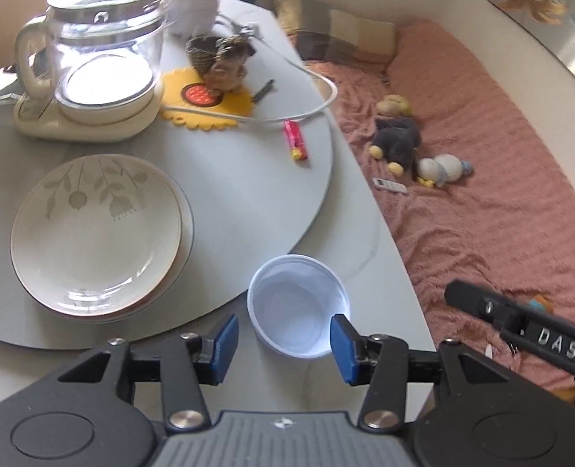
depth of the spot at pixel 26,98 It's about 33.4 cm away.
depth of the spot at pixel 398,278 It's about 45.9 cm away.
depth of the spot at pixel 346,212 It's about 48.5 cm away.
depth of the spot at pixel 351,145 It's about 116.8 cm away.
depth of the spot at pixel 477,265 It's about 109.8 cm away.
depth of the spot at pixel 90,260 It's about 29.4 cm away.
